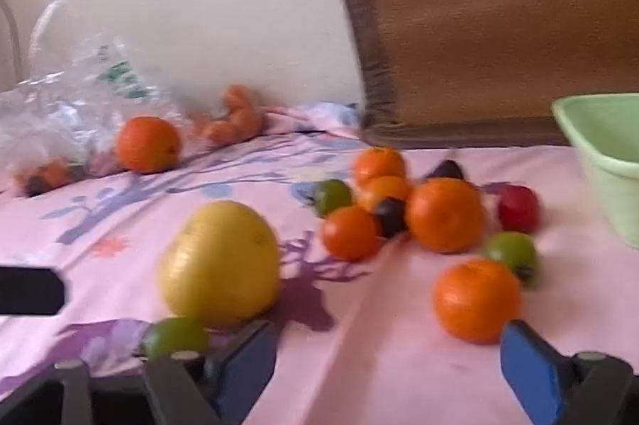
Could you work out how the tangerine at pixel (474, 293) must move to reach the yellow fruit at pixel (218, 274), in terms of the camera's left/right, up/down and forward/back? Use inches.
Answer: left 4.5 in / up 0.2 in / forward 0.7 in
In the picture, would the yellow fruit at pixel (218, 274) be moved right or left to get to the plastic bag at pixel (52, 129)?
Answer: left
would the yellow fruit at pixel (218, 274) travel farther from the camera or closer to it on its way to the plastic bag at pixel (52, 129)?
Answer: farther
